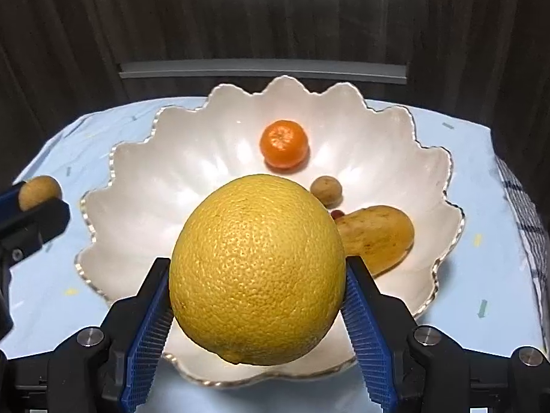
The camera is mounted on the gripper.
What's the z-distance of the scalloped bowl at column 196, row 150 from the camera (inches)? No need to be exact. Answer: 14 inches.
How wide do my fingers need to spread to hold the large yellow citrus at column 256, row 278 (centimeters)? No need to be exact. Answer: 5 centimeters.
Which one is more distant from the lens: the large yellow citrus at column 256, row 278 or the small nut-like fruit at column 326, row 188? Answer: The small nut-like fruit.
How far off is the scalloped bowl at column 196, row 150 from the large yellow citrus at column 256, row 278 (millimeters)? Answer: 282 millimeters.
